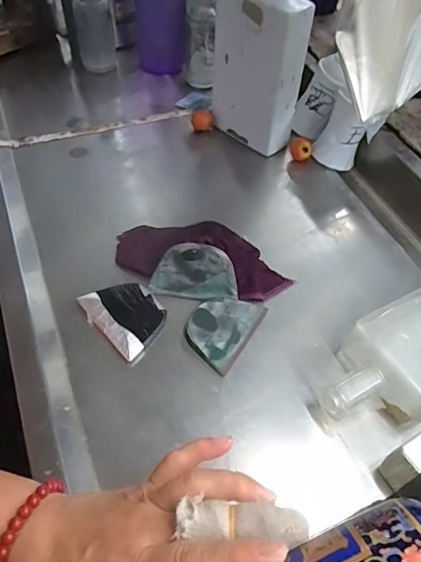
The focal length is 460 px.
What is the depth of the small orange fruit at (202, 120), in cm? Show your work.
Edges: (202, 109), (202, 132)
Physical size ≈ 3.2 cm
Size in the image = 132 - 109 = 23 px
Distance = focal length * physical size / size in the image = 460 * 3.2 / 23 = 64.0 cm
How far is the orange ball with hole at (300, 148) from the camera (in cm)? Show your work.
Edges: (300, 136), (300, 162)
Physical size ≈ 3.3 cm
Size in the image = 162 - 136 = 26 px
Distance = focal length * physical size / size in the image = 460 * 3.3 / 26 = 58.4 cm
